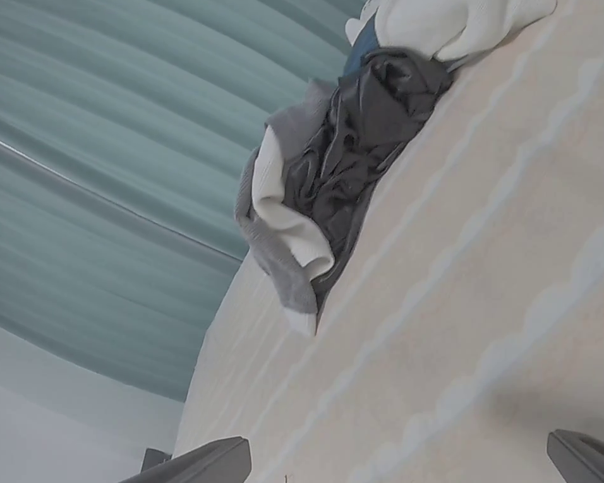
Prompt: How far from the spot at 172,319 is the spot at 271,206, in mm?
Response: 2105

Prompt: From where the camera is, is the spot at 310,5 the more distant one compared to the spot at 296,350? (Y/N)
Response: Y

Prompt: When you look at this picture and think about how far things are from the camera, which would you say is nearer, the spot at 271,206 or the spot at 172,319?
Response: spot at 271,206

